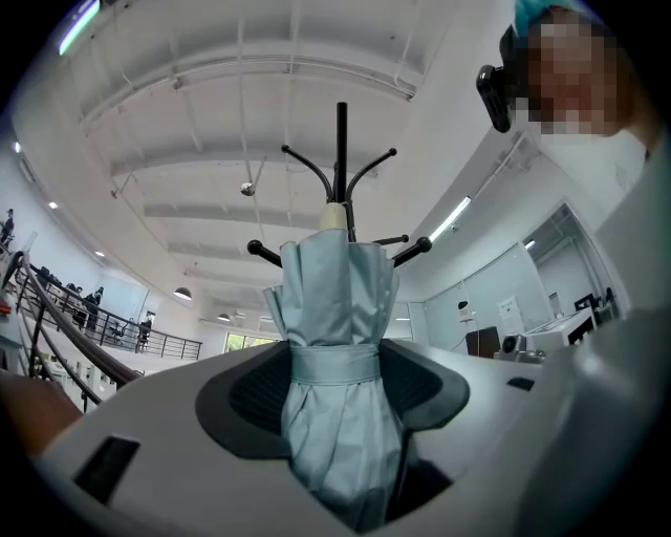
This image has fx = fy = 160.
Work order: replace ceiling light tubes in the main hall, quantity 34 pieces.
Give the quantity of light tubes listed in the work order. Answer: 34 pieces
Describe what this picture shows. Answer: A wide-angle indoor view shows gathered light-blue fabric in front of a black coat rack, under a high white ceiling, with a person wearing a head-mounted device at the upper right and a railing on the left.
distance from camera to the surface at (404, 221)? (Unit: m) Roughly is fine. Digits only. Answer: 1.4
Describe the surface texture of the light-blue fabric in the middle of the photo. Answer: The fabric is gathered into vertical folds and pleats.
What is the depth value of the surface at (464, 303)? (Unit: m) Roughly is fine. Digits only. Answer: 0.7
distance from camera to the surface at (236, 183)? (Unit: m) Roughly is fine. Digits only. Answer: 2.3
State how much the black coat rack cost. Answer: I can't tell what the coat rack cost from the photo.
